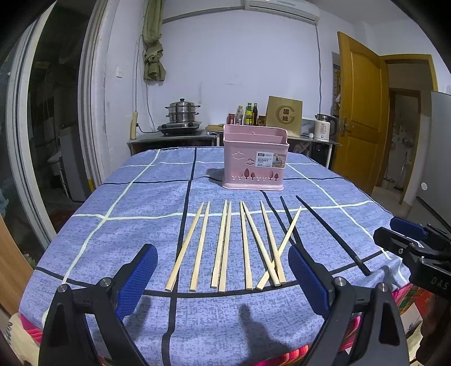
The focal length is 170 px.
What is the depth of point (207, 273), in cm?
19.0
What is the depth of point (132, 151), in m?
1.288
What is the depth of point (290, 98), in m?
1.497
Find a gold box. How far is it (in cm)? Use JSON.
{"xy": [284, 113], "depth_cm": 118.0}
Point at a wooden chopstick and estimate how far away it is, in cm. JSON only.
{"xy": [171, 281], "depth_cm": 17.4}
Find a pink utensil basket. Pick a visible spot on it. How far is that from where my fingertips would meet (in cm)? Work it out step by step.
Where the fingertips would meet: at (223, 242), depth ~ 13.1 cm
Pink utensil basket: at (256, 153), depth ~ 36.0 cm
Ahead = object depth - fingertip depth = 36.0 - 13.1 = 22.9 cm
Right of the fingertips ~ 7.0 cm
Down from the fingertips ~ -13.0 cm
Distance = sqrt(ahead**2 + right**2 + down**2) = sqrt(22.9**2 + 7.0**2 + (-13.0)**2) = 27.2 cm
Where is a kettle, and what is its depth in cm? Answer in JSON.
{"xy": [323, 134], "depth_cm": 123.3}
